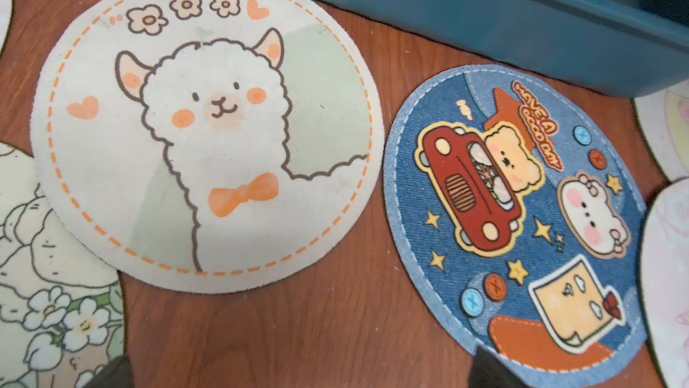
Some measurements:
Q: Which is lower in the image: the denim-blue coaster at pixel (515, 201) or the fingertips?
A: In the image, the fingertips appear lower than the denim-blue coaster at pixel (515, 201).
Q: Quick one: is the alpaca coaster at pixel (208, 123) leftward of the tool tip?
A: yes
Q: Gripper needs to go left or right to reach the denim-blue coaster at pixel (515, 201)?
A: Easy: right.
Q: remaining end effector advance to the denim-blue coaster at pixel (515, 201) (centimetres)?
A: Looks like 11.5 cm.
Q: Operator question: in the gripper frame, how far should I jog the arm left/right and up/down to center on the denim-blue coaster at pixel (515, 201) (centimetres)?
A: It's 12.4 cm right and 2.6 cm down.
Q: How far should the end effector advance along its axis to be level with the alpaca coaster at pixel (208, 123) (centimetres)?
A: 11.0 cm.
